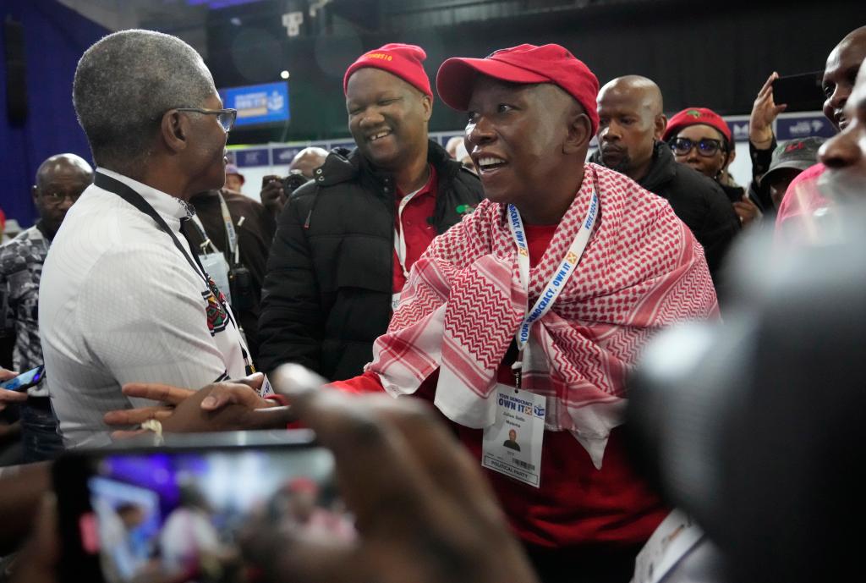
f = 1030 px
How long is the accreditation badge @ (515, 435) at its longest point? Answer: About 0.15 metres, I think.
Next: overall length of the lanyard @ (180, 247). Answer: 0.42 metres end to end.
depth from camera for the red baseball cap @ (520, 72) Answer: Around 1.78 metres.
